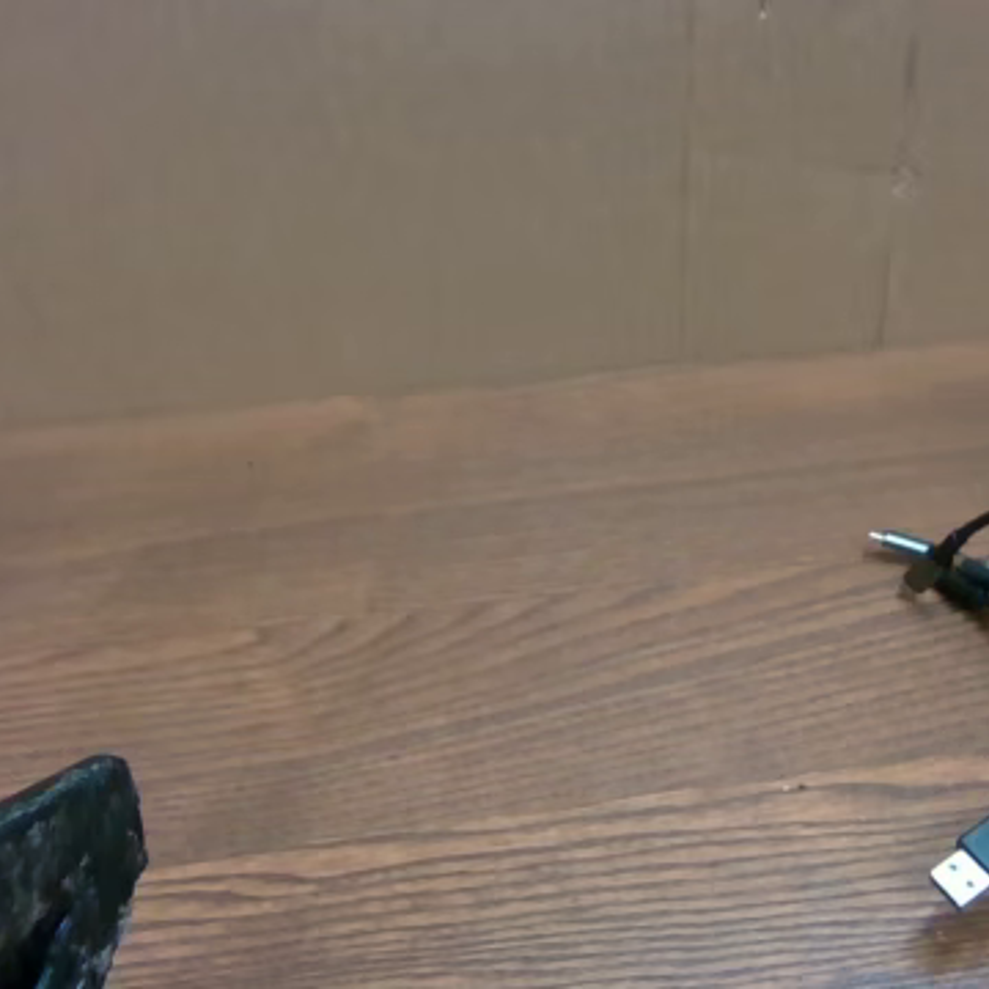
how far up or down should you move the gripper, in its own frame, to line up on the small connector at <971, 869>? Go 12.6 cm down.
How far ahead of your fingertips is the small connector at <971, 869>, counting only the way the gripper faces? Something like 10.2 cm.
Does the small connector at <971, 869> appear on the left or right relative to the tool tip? Easy: right.
